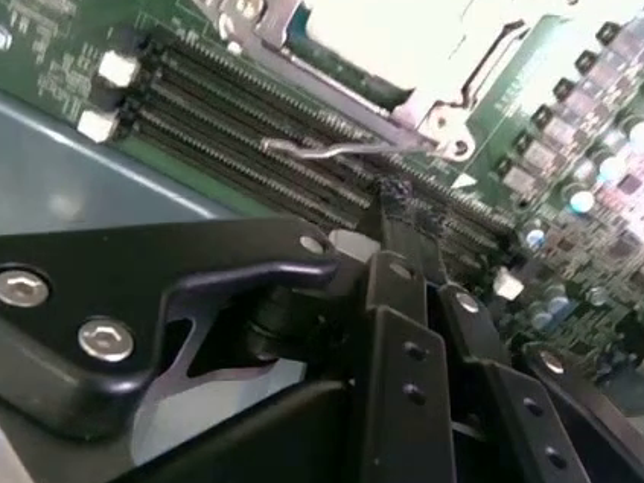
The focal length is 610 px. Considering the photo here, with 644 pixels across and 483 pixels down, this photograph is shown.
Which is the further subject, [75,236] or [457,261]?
[457,261]

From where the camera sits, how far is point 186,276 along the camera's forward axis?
0.293ft

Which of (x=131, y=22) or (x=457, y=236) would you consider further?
(x=457, y=236)

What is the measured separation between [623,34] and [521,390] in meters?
0.133

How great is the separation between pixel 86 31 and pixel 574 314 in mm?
203

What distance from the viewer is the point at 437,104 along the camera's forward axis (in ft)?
0.633

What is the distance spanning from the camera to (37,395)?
6.8cm

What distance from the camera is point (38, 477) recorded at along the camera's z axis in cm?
6.5

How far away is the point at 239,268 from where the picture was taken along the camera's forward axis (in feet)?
0.318

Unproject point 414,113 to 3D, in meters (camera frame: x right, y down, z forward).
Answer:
(0.030, -0.040, 0.193)

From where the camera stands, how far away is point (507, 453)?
0.081 metres

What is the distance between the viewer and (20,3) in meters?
0.193

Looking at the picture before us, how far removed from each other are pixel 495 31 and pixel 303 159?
7.3cm

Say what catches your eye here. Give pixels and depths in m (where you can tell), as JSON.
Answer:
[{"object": "thin wire locking lever", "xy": [318, 150]}, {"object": "cpu cover", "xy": [323, 70], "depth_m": 0.193}]

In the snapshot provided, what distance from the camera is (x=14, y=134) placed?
20.5 centimetres

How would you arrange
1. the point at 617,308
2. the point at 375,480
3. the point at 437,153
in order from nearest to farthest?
the point at 375,480, the point at 437,153, the point at 617,308

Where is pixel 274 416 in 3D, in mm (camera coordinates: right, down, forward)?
(-6, 22, 77)

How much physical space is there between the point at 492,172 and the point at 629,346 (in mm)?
89
